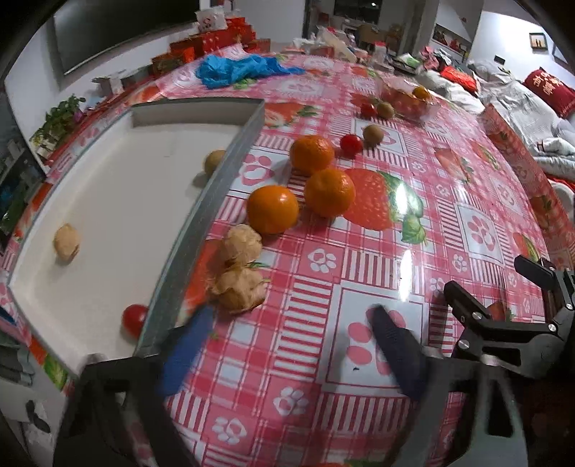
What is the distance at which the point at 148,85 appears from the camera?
0.242 m

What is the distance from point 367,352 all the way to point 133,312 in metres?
0.141

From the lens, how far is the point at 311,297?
0.136 meters

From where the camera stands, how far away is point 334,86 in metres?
0.332

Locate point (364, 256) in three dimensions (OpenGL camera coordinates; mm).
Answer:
(54, -8, -153)

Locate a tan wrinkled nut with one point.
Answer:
[66,242]

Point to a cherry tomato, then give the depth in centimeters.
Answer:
(135, 319), 9.9 centimeters

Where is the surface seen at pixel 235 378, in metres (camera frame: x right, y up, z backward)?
(-0.030, -0.075, -0.107)

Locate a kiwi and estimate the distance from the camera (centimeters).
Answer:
(372, 135), 21.3 centimeters

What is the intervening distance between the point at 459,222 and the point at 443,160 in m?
0.115

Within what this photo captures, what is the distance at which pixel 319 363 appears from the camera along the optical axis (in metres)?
0.115

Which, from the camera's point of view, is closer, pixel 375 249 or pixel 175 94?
pixel 375 249

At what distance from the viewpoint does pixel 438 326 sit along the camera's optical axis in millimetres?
127

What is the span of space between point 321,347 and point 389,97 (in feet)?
1.192

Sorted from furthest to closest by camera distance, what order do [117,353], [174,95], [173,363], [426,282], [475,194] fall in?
1. [174,95]
2. [475,194]
3. [426,282]
4. [117,353]
5. [173,363]

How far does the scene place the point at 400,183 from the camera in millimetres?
197

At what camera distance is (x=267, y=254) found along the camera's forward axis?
0.491 ft

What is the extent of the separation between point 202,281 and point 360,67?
64.5cm

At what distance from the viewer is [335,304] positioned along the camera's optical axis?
13.5 cm

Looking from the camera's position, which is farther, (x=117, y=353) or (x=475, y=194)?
(x=475, y=194)
